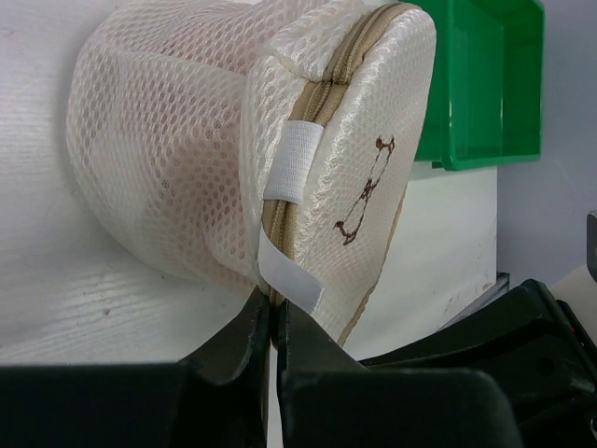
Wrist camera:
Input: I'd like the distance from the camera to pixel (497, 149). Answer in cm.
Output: About 63.4 centimetres.
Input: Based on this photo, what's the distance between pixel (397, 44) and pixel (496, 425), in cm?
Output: About 12.4 centimetres.
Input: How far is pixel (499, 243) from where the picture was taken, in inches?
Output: About 27.9 inches.
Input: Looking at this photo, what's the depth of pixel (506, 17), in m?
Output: About 0.580 metres.
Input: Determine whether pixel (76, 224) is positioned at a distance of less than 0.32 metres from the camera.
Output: Yes.
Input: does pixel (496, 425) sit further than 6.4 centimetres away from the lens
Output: No.
